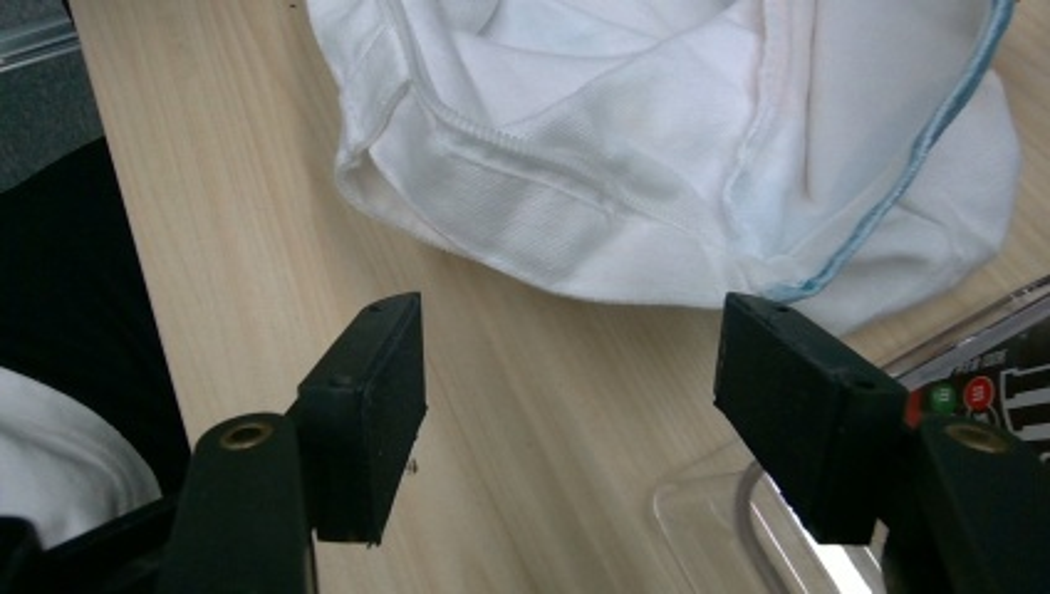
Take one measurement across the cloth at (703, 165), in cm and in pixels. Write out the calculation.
True size ≈ 21.0 cm
Edge pixels: (338, 165), (1016, 165)
Size in pixels = 1016 - 338 = 678 px
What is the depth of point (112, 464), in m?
0.198
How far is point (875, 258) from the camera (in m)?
0.168
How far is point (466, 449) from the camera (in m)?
0.170
